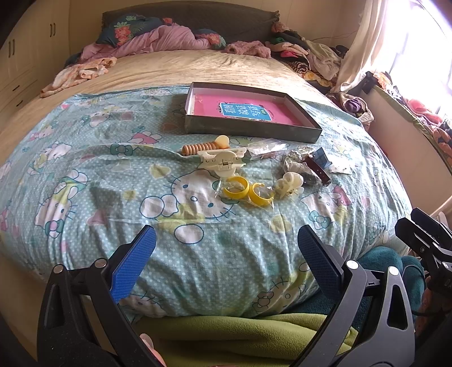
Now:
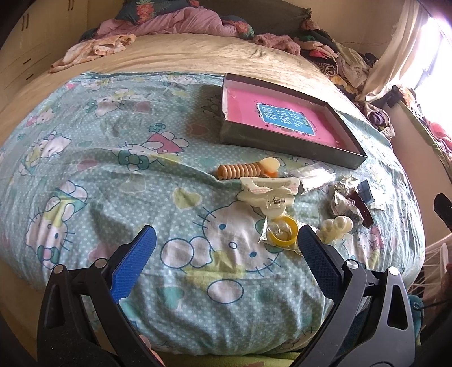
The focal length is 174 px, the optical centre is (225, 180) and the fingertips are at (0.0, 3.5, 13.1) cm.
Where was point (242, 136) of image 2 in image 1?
[202, 126]
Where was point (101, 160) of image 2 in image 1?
[97, 153]
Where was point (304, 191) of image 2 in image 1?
[252, 157]
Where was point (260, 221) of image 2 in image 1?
[215, 181]
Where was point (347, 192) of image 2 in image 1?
[300, 158]
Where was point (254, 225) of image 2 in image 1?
[211, 184]
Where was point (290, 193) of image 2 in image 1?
[236, 156]
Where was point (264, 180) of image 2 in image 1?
[216, 151]
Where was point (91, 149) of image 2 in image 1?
[89, 147]
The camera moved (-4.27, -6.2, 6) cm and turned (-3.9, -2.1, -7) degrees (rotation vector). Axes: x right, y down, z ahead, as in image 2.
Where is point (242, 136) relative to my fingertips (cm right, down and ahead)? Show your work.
Same point in image 1: (202, 126)
Lens distortion: too large to triangulate
Depth by eye ≈ 24.3 cm
Right of the camera = (x − centre x) × depth / focal length = (242 − 225) × 24.3 / 174 = 2.4 cm
Down from the camera = (y − centre y) × depth / focal length = (136 − 180) × 24.3 / 174 = -6.1 cm
From the fingertips = (right, down, depth) − fingertips = (2.4, -6.1, 24.3) − (0.0, 3.5, 13.1) = (2.4, -9.6, 11.2) cm
Between the fingers? no
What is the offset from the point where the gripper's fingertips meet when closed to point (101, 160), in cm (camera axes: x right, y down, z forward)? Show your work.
Same point in image 1: (97, 153)
Lens distortion: too large to triangulate
Depth by eye ≈ 18.1 cm
Right of the camera ≈ -15.9 cm
Down from the camera ≈ -2.5 cm
From the fingertips = (right, down, depth) − fingertips = (-15.9, -2.5, 18.1) − (0.0, 3.5, 13.1) = (-15.9, -6.0, 5.0) cm
Between the fingers? no
